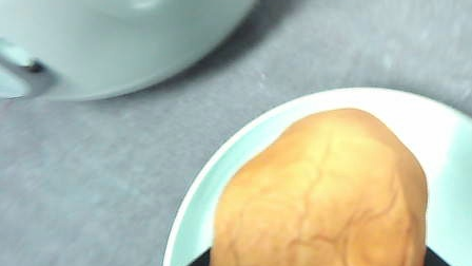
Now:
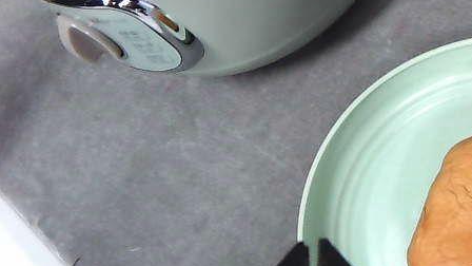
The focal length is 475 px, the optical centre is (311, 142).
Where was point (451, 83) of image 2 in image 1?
hidden
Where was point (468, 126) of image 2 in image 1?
hidden
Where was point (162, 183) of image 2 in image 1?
[0, 216]
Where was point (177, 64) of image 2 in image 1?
[21, 93]
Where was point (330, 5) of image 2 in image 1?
[203, 39]
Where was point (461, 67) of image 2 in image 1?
hidden
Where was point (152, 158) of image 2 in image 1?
out of view
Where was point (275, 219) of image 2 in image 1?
[137, 259]
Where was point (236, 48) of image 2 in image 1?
[95, 77]
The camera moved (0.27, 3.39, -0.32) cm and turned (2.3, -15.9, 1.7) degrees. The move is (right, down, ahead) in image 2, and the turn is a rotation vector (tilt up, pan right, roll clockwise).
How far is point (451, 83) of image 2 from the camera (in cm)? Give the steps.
Match in image 1: hidden, so can't triangulate
Depth ≈ 26.2 cm
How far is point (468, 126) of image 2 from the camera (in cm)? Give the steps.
Match in image 1: hidden, so can't triangulate
Depth ≈ 26.0 cm
